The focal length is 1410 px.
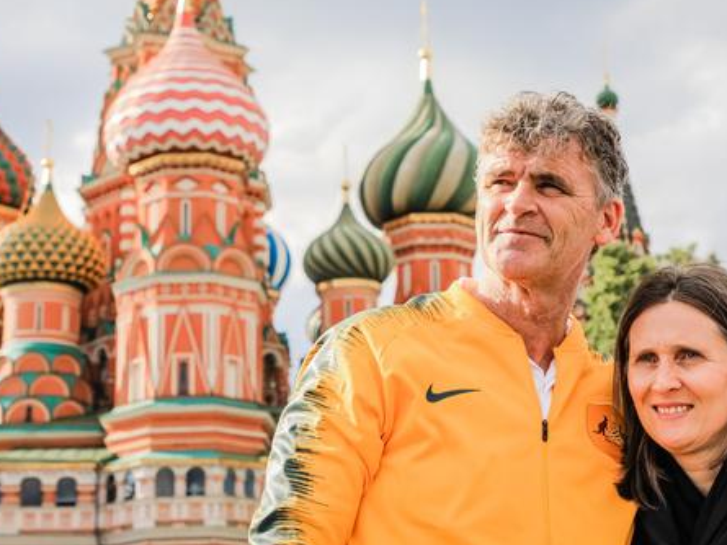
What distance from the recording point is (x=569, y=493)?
10.9ft

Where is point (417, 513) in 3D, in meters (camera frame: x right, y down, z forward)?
(0.12, 0.54, 3.18)

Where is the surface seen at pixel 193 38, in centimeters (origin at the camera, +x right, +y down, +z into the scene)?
(-407, -562, 3365)

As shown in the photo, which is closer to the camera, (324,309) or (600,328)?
(600,328)

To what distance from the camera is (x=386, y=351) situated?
3.35 meters

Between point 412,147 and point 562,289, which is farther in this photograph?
point 412,147

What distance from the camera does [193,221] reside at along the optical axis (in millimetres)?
30898

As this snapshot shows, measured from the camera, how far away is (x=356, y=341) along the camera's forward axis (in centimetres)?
339

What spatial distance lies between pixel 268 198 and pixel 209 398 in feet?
33.5

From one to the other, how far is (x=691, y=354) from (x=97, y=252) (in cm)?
3228

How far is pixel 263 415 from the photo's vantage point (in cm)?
3023

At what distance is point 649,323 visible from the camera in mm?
3516

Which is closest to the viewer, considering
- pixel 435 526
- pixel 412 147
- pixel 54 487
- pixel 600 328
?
pixel 435 526

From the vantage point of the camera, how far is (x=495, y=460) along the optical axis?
128 inches

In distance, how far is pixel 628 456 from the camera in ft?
11.5

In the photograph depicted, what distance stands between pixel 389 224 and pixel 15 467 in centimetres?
1375

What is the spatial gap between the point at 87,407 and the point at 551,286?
30332mm

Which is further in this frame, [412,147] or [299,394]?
[412,147]

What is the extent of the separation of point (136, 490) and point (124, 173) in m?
10.0

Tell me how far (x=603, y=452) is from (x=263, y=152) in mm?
29873

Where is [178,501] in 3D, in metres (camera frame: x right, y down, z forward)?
(-3.77, 4.68, 28.92)

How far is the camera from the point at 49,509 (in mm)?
29835

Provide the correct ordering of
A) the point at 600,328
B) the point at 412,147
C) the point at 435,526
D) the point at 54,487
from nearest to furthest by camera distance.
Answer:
the point at 435,526 < the point at 600,328 < the point at 54,487 < the point at 412,147
